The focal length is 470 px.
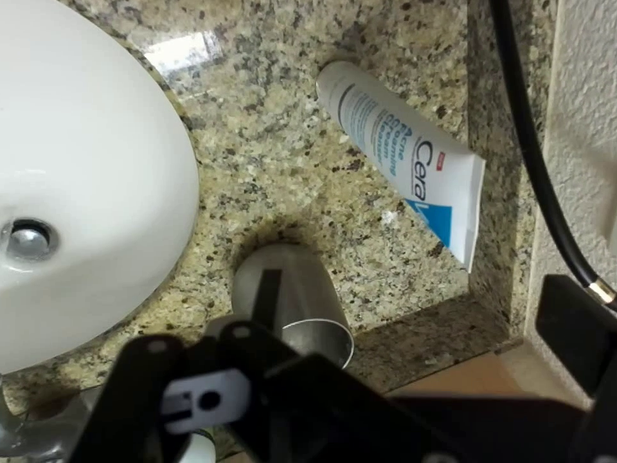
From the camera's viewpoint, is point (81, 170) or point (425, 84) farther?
point (425, 84)

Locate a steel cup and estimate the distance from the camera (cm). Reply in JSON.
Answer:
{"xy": [296, 285], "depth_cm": 36.1}

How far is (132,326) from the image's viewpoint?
435mm

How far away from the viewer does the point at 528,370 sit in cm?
46.4

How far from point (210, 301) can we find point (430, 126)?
287 millimetres

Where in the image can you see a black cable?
(528, 135)

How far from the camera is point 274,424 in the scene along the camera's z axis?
97mm

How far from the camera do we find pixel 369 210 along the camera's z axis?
1.404ft

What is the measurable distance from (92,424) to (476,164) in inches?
6.30

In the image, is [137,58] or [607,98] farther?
[137,58]

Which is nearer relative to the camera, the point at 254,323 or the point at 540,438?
the point at 540,438

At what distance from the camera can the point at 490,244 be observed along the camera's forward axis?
446 millimetres

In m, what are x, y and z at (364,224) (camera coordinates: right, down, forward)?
(0.052, -0.007, 0.435)

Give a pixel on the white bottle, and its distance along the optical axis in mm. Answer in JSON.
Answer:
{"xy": [402, 145], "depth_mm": 232}

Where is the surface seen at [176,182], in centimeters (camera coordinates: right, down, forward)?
(-10.1, -3.7, 36.6)

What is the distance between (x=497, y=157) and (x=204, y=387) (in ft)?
1.09

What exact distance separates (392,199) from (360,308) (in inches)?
5.30

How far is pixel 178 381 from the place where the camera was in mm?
104

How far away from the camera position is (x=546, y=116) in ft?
1.08

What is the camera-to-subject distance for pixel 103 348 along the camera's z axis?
44.1 centimetres
